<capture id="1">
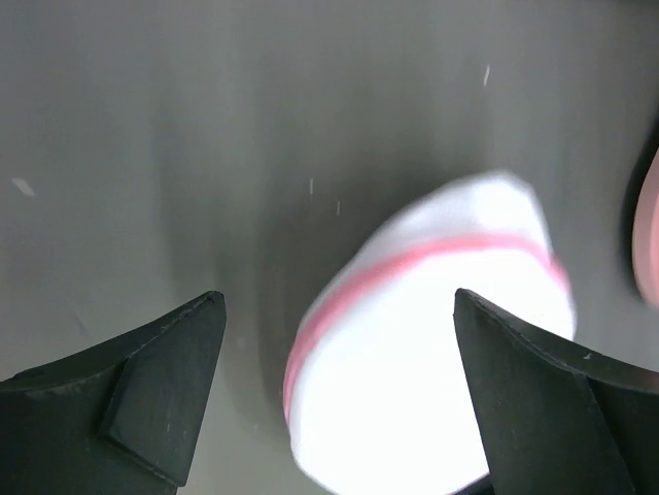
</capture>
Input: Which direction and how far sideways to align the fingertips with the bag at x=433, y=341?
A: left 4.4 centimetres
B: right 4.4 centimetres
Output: B
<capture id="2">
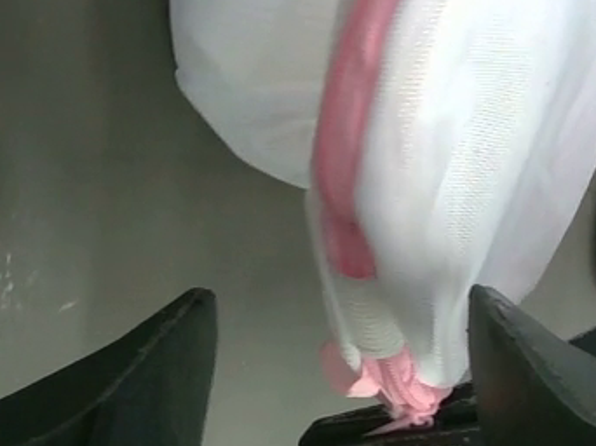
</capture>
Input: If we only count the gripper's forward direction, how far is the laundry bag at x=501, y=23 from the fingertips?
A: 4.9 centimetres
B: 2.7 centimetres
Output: B
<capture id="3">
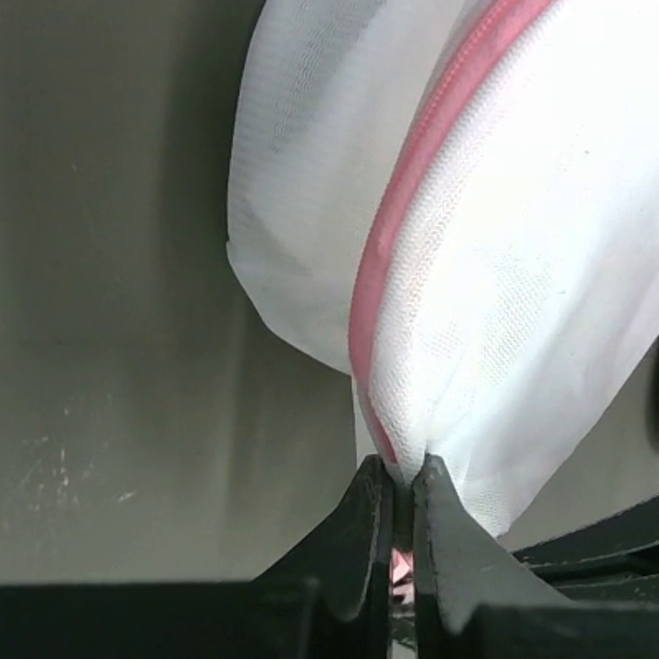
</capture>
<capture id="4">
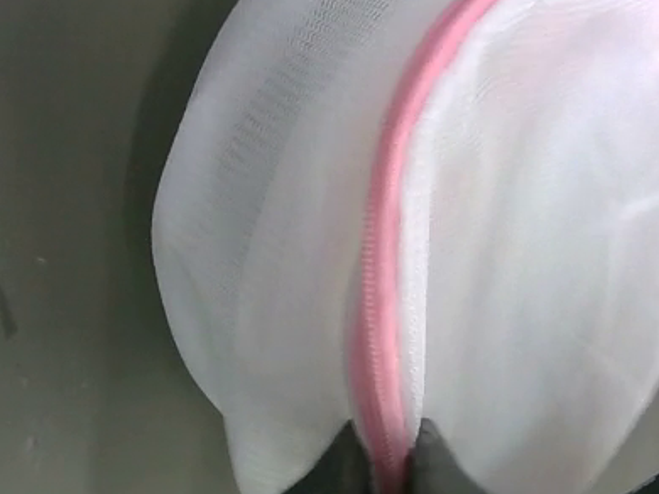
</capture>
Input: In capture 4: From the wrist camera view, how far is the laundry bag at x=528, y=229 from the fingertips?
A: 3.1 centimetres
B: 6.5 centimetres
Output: B
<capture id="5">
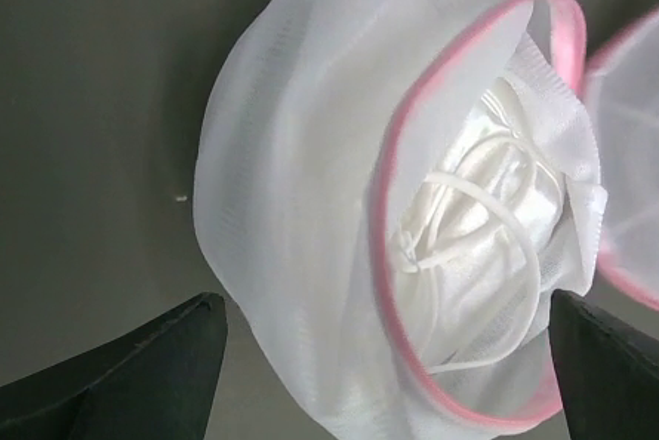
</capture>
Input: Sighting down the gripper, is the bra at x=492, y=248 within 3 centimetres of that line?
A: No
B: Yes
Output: A
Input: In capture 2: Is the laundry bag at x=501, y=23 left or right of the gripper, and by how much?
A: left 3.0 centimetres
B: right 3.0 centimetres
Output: B
